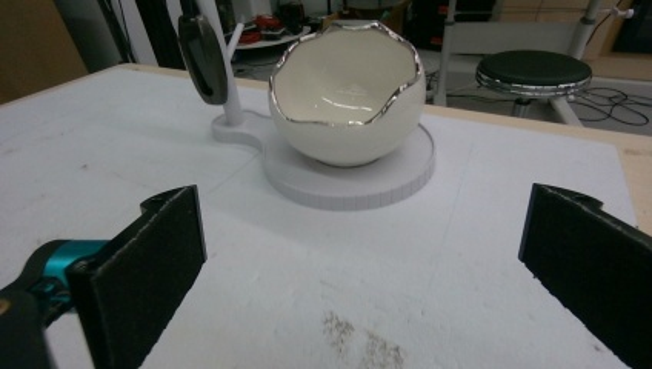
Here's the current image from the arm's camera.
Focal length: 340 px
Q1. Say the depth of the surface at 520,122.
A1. 391 millimetres

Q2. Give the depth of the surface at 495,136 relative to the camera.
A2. 359 millimetres

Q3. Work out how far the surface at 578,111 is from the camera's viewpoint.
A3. 1847 millimetres

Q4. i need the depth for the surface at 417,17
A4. 2517 millimetres

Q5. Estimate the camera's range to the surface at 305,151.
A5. 284 millimetres

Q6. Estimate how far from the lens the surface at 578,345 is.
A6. 175 millimetres

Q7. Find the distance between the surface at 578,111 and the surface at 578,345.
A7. 2161 millimetres

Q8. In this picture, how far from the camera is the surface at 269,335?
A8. 193 millimetres

